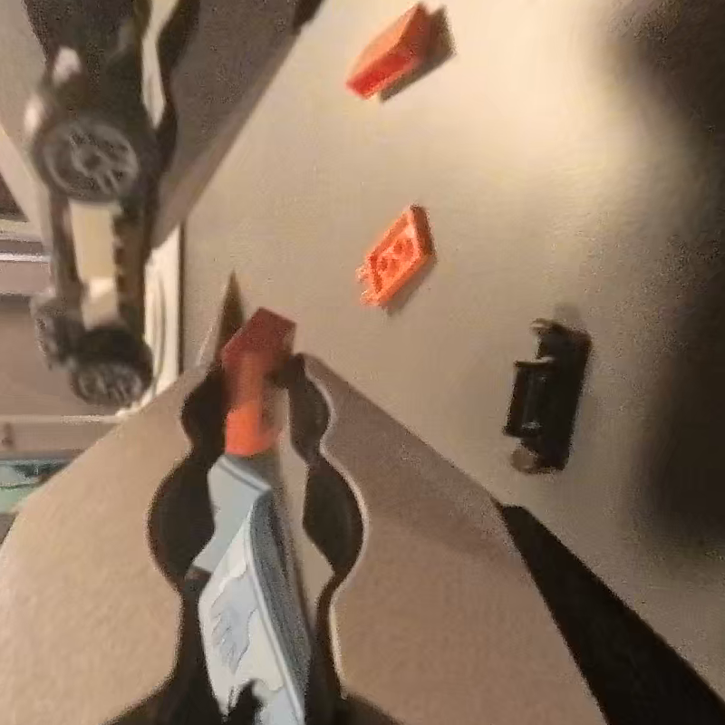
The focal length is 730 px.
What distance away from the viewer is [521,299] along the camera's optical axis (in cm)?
16.4

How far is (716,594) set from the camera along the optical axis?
117 millimetres

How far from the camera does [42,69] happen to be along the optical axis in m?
0.135

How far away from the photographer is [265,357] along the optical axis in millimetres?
133

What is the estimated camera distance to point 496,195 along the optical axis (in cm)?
17.3

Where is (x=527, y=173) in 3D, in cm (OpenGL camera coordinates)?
(3.2, 3.8, -16.4)

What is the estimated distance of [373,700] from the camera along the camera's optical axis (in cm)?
6.8

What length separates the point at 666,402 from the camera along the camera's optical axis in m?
0.128

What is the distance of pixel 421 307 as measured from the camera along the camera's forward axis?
20.1 centimetres

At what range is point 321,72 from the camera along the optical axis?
0.880ft
